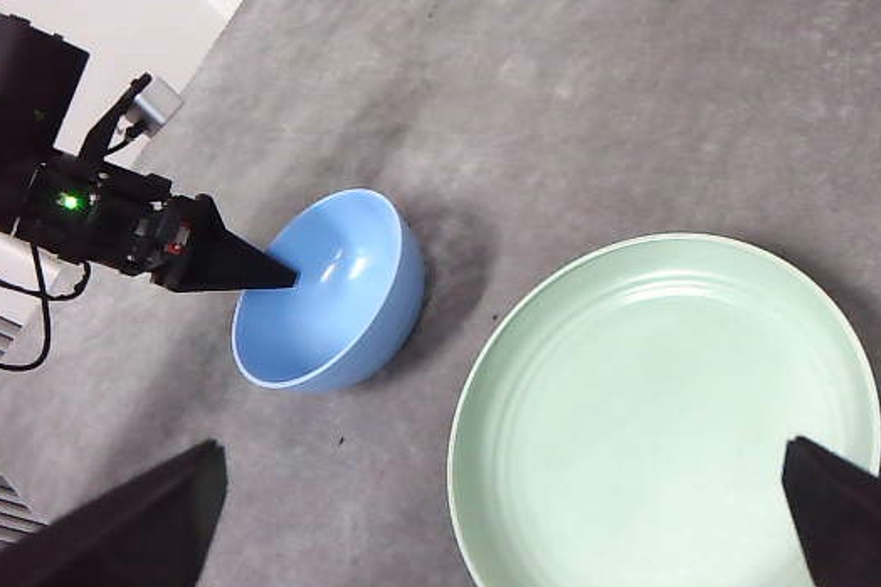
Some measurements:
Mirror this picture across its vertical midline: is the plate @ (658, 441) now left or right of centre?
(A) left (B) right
(A)
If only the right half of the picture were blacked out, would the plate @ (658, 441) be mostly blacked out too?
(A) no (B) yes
(B)
